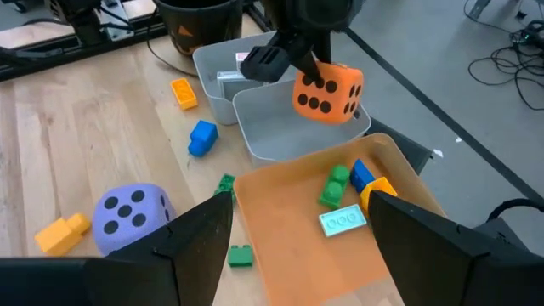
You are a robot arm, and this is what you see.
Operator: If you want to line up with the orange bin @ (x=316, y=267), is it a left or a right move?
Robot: right
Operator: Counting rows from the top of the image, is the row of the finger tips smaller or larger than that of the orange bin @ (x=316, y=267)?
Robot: smaller
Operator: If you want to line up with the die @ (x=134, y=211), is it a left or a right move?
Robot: left
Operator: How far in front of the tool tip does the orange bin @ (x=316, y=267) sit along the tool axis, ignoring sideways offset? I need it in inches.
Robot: 8.1 in
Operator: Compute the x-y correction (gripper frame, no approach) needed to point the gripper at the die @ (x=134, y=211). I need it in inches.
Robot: left by 7.2 in, then down by 5.0 in
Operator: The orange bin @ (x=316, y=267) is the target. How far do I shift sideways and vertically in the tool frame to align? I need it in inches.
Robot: right by 1.9 in, then down by 8.9 in
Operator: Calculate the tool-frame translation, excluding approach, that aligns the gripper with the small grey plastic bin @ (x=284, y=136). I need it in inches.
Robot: right by 0.3 in, then down by 3.5 in
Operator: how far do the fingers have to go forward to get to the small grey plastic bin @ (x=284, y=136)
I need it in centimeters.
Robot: 38.3 cm
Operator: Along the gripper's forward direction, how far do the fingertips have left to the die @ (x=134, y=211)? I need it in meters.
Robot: 0.194 m
